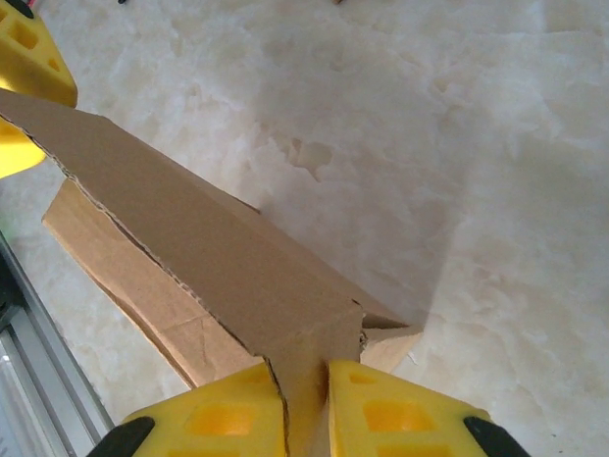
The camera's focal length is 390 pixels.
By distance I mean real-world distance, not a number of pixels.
The spot at (x=346, y=415) and the spot at (x=36, y=179) sit about 49 centimetres from each other.
The spot at (x=170, y=224) and the spot at (x=57, y=145) sit about 5 centimetres from each other.
From the viewpoint of this photo, the spot at (x=170, y=224) is 10 centimetres away.
Along the camera's viewing axis, the spot at (x=36, y=179) is 44 centimetres out.
In the comparison between the spot at (x=261, y=256) and the spot at (x=444, y=270), the closer to the camera is the spot at (x=261, y=256).
The distance between the lens and the spot at (x=346, y=415) is 6 centimetres.
The spot at (x=444, y=270) lies at a distance from the spot at (x=176, y=177) of about 18 centimetres.
The z-distance from the camera to the spot at (x=57, y=145) is 12 centimetres.
